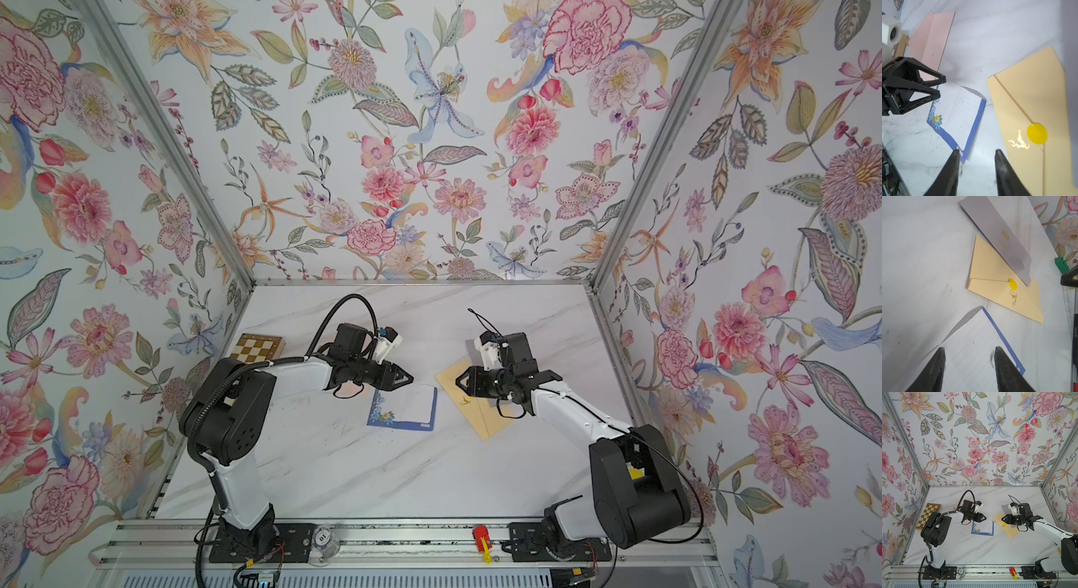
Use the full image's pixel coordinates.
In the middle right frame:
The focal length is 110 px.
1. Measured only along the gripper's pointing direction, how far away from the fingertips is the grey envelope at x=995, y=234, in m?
0.209 metres
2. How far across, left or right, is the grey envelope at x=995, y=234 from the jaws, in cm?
right 5.5 centimetres
